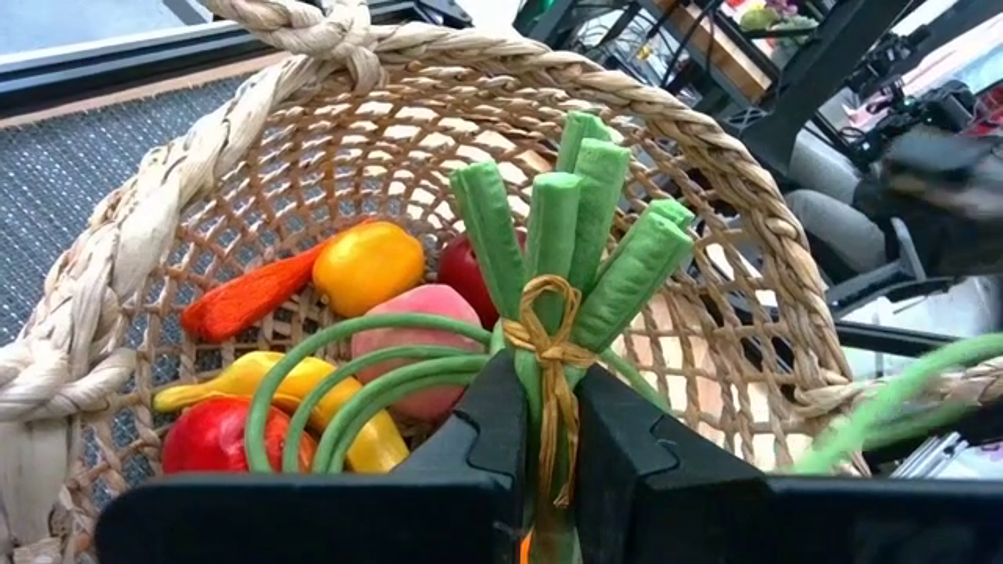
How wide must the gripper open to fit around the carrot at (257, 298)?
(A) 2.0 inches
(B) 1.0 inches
B
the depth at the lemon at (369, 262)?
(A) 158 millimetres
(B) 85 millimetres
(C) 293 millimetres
C
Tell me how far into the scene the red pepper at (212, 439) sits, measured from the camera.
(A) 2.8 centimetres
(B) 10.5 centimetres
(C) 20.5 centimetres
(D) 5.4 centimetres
C
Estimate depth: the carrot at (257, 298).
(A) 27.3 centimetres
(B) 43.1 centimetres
A
